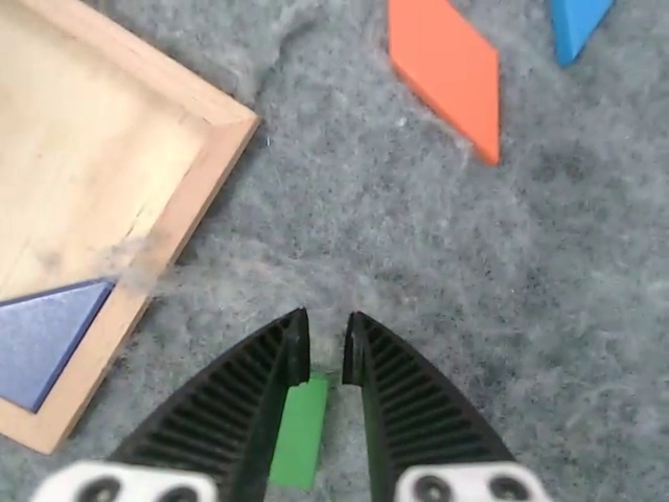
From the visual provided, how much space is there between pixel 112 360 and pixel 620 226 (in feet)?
0.581

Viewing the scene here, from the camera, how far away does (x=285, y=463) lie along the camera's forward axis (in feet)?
0.507

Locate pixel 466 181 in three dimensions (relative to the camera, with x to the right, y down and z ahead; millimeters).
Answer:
(47, -22, 162)

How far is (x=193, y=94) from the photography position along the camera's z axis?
0.148m

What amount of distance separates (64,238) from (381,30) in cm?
12.1

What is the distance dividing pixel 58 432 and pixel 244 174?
0.098 m

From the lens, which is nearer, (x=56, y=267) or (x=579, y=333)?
(x=56, y=267)

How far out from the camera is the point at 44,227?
0.483ft

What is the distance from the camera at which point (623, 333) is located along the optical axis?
0.170m

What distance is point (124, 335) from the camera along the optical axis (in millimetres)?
148

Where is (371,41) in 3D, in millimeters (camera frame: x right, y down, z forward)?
(14, -67, 157)

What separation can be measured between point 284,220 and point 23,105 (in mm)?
86

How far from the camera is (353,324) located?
127 mm

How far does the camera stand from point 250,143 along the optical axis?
0.155 m

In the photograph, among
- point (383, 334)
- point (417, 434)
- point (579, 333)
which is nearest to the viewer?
point (417, 434)

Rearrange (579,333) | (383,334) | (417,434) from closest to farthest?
(417,434)
(383,334)
(579,333)

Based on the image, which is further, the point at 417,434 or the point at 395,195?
the point at 395,195

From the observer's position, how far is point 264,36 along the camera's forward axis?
0.153 meters

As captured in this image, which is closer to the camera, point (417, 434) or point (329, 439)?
point (417, 434)

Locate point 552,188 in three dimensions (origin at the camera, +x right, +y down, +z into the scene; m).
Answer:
(0.077, -0.020, 0.166)

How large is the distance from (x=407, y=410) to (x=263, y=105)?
105 mm

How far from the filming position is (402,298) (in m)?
0.161

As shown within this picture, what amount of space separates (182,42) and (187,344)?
0.317ft
